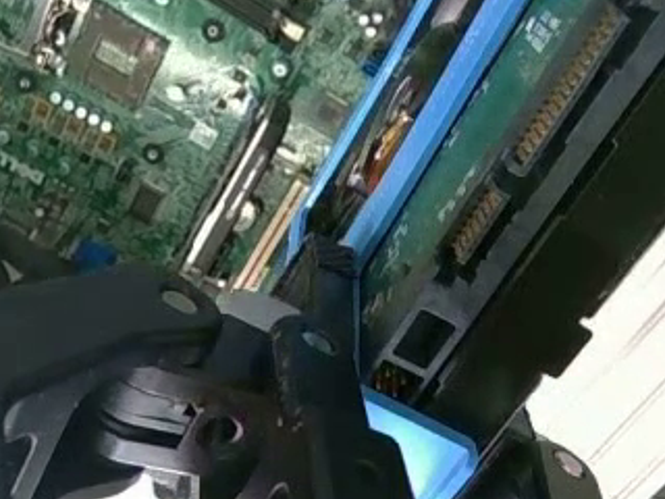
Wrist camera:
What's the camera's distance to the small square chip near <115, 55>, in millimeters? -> 425 mm.
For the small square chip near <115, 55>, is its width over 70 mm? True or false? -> False.
